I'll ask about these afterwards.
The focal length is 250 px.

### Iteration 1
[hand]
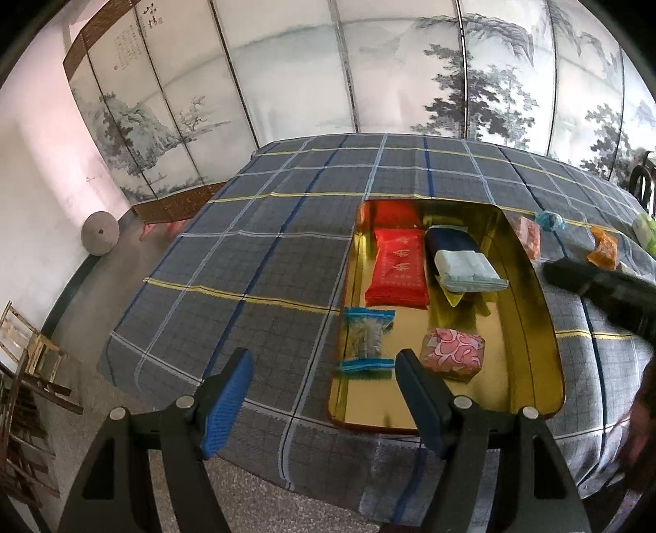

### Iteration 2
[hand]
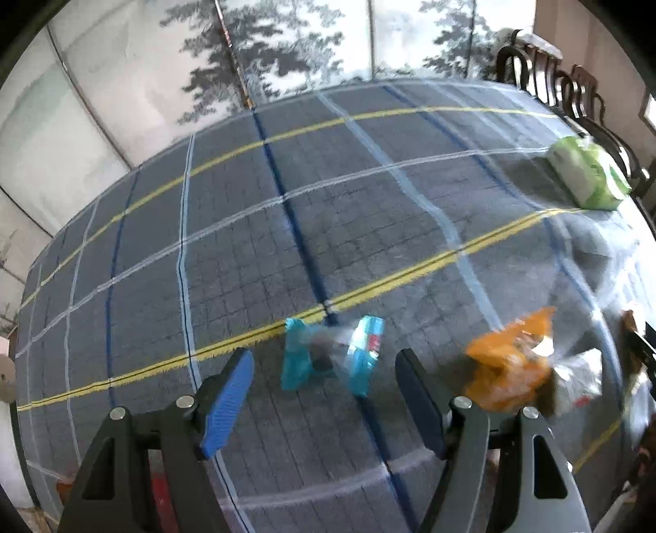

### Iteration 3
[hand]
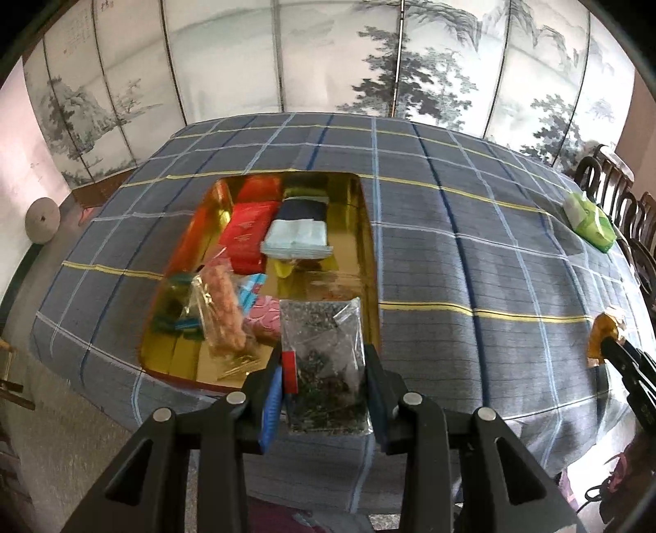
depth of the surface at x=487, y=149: 19 inches.
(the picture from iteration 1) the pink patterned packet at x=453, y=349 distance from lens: 7 inches.
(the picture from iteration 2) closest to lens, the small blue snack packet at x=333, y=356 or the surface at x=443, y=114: The small blue snack packet at x=333, y=356.
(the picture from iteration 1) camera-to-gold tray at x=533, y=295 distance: 7 inches.
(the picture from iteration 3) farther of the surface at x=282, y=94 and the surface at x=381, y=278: The surface at x=282, y=94.
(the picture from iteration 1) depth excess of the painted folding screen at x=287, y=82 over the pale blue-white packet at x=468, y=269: 25 inches.
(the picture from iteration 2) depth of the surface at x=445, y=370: 5 inches.
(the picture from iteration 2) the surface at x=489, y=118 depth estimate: 10 inches.
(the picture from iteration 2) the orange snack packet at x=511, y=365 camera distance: 4 inches.
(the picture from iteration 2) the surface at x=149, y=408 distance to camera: 6 inches.
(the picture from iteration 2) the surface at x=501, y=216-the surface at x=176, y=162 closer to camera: The surface at x=501, y=216.
